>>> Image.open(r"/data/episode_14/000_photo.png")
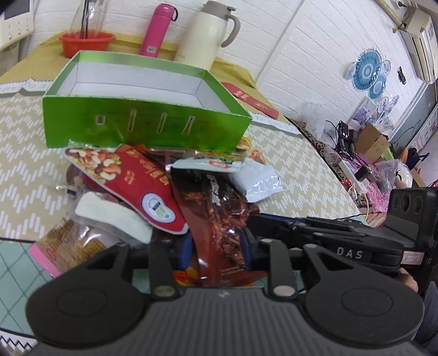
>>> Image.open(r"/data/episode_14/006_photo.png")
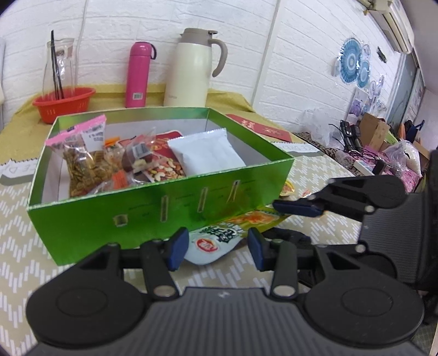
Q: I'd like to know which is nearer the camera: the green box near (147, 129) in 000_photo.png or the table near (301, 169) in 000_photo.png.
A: the green box
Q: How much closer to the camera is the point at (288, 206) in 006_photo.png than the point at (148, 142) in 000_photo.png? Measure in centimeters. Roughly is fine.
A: 4 centimetres
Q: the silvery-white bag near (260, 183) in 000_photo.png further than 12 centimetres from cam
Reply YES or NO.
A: YES
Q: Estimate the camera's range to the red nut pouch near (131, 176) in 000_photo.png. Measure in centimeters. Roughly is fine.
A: 15 centimetres
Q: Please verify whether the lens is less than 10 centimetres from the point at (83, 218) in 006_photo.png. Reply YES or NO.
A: NO
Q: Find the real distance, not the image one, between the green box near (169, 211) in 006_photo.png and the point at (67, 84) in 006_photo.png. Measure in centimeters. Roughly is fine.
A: 49 centimetres
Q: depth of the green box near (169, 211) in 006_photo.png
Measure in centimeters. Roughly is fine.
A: 17 centimetres
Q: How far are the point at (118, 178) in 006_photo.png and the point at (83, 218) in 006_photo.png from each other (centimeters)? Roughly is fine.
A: 7 centimetres
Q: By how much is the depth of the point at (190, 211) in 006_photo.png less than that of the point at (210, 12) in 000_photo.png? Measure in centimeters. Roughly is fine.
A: 28 centimetres
